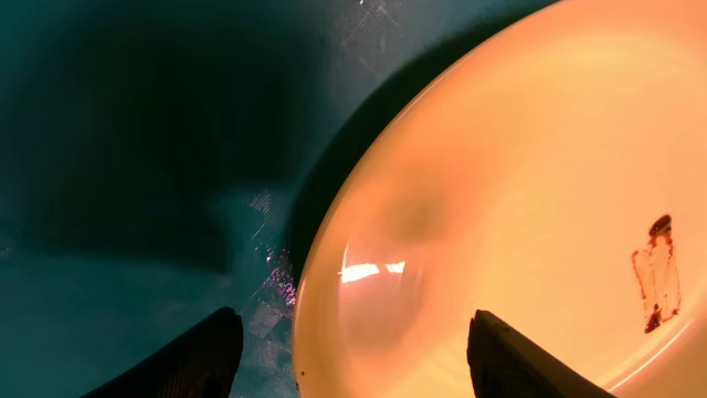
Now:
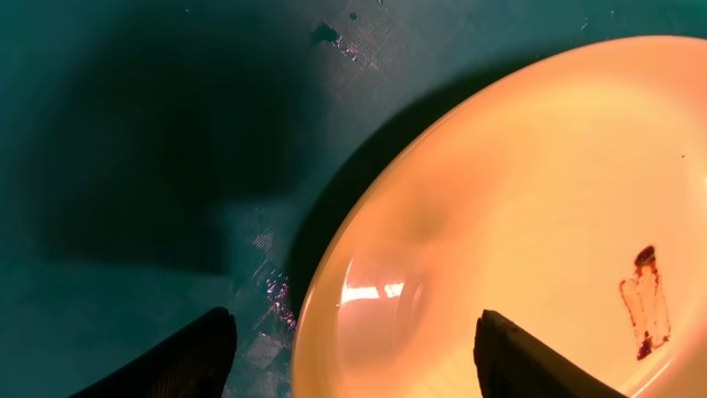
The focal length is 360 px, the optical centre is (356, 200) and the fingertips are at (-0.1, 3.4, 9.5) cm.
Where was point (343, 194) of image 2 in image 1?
[347, 152]
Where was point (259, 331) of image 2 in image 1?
[257, 298]
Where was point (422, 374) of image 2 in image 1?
[430, 351]
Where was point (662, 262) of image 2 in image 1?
[677, 233]
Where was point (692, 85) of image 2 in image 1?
out of view
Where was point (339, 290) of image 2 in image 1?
[338, 267]
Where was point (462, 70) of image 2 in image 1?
[477, 15]
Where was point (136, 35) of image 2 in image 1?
out of view
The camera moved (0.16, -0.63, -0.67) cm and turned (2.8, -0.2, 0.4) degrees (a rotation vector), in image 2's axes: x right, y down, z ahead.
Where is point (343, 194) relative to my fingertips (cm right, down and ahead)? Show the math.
Match in image 1: (347, 152)
Lens distortion: small
With the camera's turn undone = (347, 152) rotated by (-2.8, 0.2, -0.4) degrees = (348, 170)
Parallax in y = 170 - 194 = -24 px
Pixels from centre = 170 - 200 = -30 px
Depth = (focal length × move down - pixels from centre × move ahead) / parallax = (360 × (-0.63) - (-30) × (-0.67)) / (-24) = (-226.8 - 20.1) / (-24) = -246.9 / (-24) = 10.3 cm
Right of the camera = (x - centre x) × depth / focal length = (343 - 356) × 10.3 / 360 = -0.4 cm
Down from the camera = (y - centre y) × depth / focal length = (194 - 200) × 10.3 / 360 = -0.2 cm
Offset = (right, down, depth) - fingertips = (-0.4, -0.2, 10.3) - (-0.1, 3.4, 9.5) = (-0.3, -3.6, 0.8) cm
Between the fingers? no
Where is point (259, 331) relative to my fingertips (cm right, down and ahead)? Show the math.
Match in image 1: (257, 298)
Lens distortion: small
With the camera's turn undone = (257, 298) rotated by (-2.8, 0.2, -0.4) degrees = (258, 318)
Parallax in y = 318 - 331 = -13 px
Pixels from centre = 318 - 200 = 118 px
Depth = (focal length × move down - pixels from centre × move ahead) / parallax = (360 × (-0.63) - 118 × (-0.67)) / (-13) = (-226.8 - (-79.06)) / (-13) = -147.74 / (-13) = 11.4 cm
Right of the camera = (x - centre x) × depth / focal length = (259 - 356) × 11.4 / 360 = -3.1 cm
Down from the camera = (y - centre y) × depth / focal length = (331 - 200) × 11.4 / 360 = 4.1 cm
Offset = (right, down, depth) - fingertips = (-3.1, 4.1, 11.4) - (-0.1, 3.4, 9.5) = (-3.0, 0.7, 1.9) cm
Between the fingers? maybe
